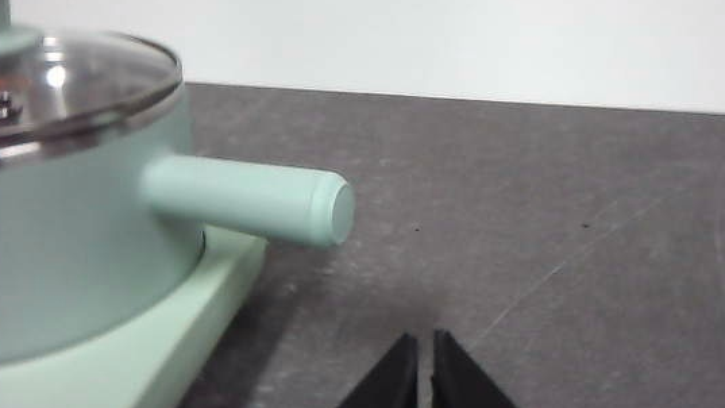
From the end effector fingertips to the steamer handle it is 143mm.
